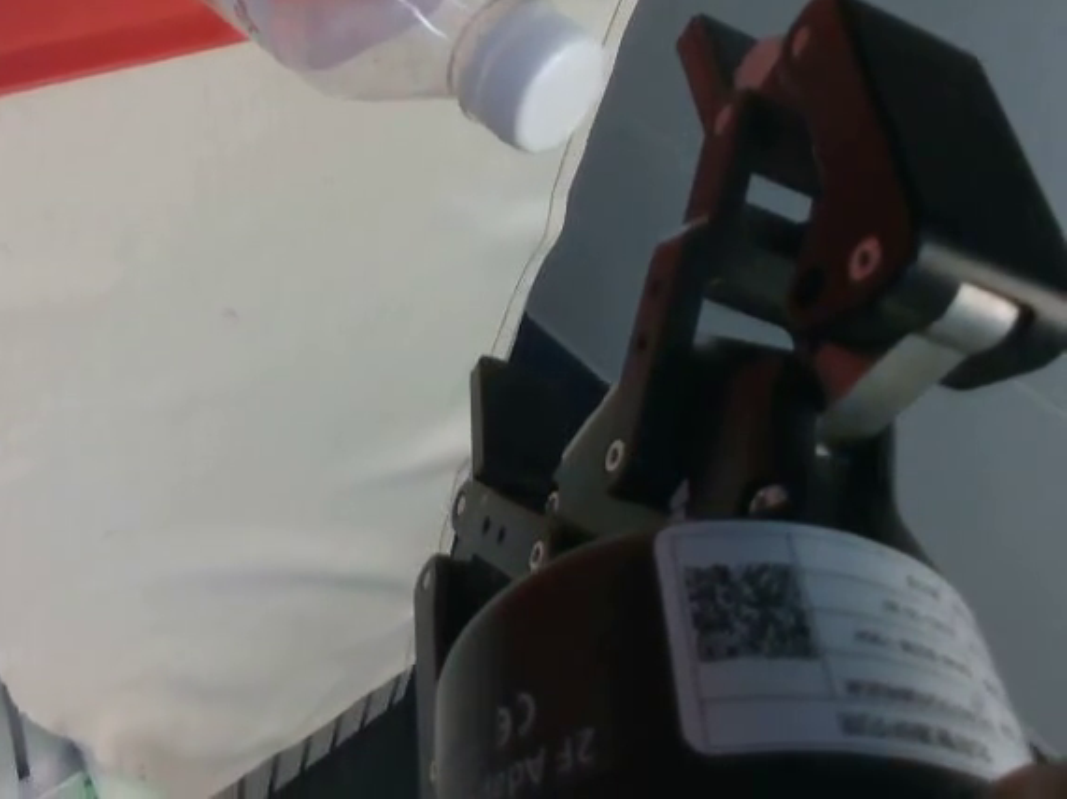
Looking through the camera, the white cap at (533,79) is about 10 inches away.
